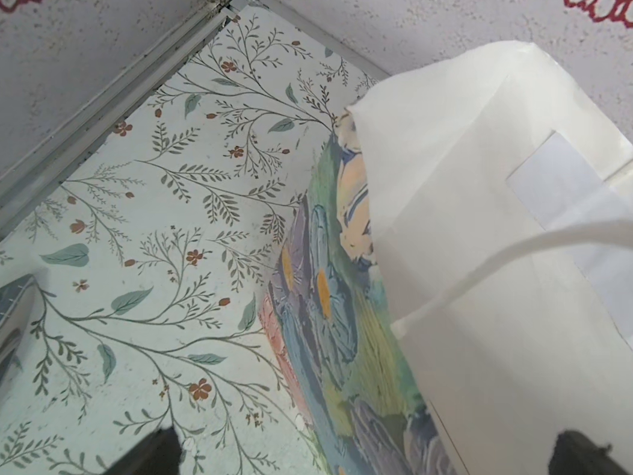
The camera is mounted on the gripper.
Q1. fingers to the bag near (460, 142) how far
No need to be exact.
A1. 18 cm, roughly.

